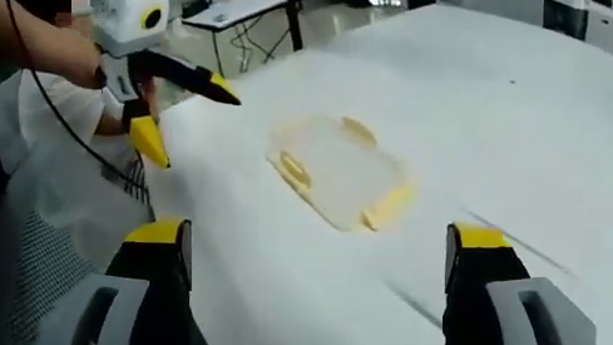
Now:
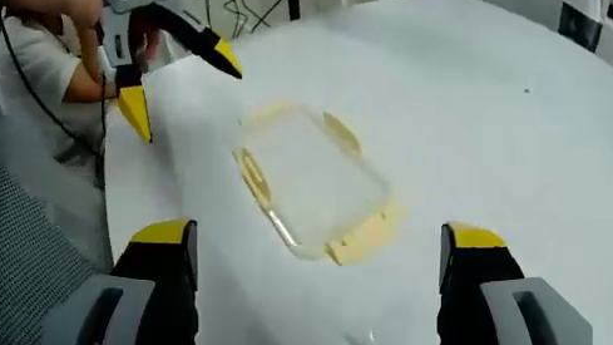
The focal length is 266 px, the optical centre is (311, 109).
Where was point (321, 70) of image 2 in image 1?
[333, 89]
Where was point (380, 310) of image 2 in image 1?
[414, 262]
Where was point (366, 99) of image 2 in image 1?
[375, 107]
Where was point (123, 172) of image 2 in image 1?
[168, 188]
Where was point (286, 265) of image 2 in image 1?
[331, 238]
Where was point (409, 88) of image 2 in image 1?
[409, 94]
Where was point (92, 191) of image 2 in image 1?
[139, 207]
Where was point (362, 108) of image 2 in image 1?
[373, 114]
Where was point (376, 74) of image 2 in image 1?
[380, 86]
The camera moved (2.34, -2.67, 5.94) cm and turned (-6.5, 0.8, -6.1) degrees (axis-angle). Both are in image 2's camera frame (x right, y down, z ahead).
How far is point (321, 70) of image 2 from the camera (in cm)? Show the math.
In image 1: (333, 89)
Lens distortion: small
Without the rotation = (333, 89) rotated by (6.5, -0.8, 6.1) degrees = (333, 61)
Disparity in x = 333 - 321 = 12 px
Pixels from centre = 333 - 311 = 22 px
Depth = (focal length * move right - pixels from centre * move ahead) / disparity = (266 * 2.34 - 22 * 5.94) / 12 = (622.44 - 130.68) / 12 = 491.76 / 12 = 41.0 cm
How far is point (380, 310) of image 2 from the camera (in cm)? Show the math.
In image 1: (414, 262)
Lens distortion: too large to triangulate
Estimated depth: about 14.7 cm
